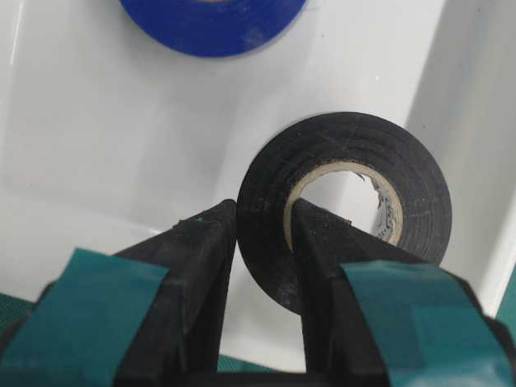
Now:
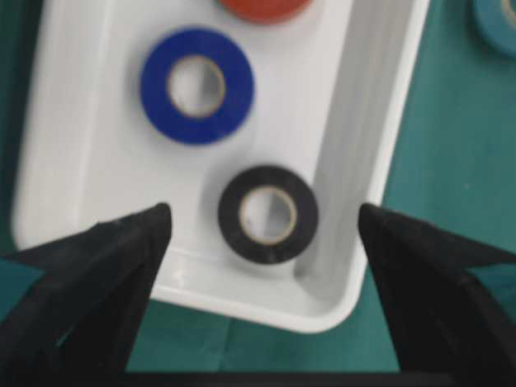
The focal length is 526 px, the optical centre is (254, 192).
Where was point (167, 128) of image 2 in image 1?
[156, 19]
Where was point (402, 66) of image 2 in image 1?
out of view
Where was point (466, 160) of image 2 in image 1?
out of view
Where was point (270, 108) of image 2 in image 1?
out of view
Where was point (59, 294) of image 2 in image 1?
on the gripper
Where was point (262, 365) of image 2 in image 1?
out of view
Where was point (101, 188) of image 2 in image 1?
[42, 125]
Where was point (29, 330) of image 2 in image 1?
on the gripper
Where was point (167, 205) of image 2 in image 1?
on the gripper
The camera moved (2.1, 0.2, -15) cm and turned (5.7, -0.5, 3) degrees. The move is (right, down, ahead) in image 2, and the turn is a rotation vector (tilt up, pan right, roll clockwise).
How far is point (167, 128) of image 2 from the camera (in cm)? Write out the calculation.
Match in image 1: (156, 19)
Lens distortion: small
With the camera's turn undone = (156, 19) rotated by (-5.7, 0.5, -3) degrees = (156, 81)
Parallax in y = 81 - 128 = -47 px
Pixels from centre = 81 - 192 = -111 px
Depth = (focal length · move down - pixels from centre · move ahead) / parallax = (526 · 0.2 - (-111) · (-15)) / (-47) = (105.2 - 1665) / (-47) = -1559.8 / (-47) = 33.2 cm
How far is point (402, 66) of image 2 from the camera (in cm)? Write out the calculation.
Match in image 1: out of view, so can't triangulate
Estimated depth ≈ 30.8 cm
